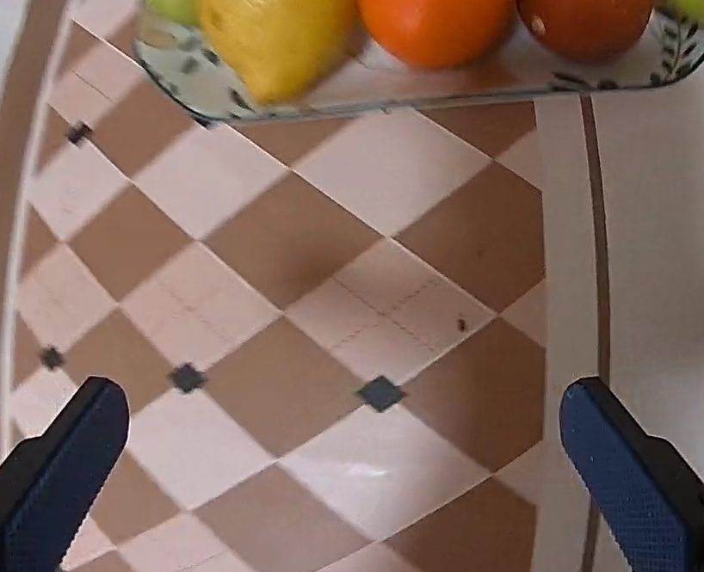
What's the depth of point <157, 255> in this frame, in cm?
Approx. 22.8 centimetres.

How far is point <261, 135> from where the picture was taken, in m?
Approx. 0.222 metres.

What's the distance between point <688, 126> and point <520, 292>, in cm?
Approx. 10.1 centimetres.

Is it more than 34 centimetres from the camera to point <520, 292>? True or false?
False.

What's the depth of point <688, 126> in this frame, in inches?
Approx. 7.0 inches.

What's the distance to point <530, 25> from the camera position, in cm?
Approx. 16.6 centimetres.

